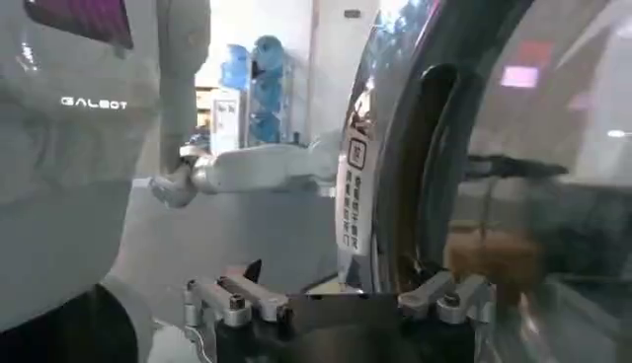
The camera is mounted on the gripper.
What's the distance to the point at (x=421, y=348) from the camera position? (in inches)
4.7 inches
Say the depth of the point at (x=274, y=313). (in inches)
5.1 inches
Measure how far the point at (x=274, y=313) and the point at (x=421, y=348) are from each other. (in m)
0.057 meters
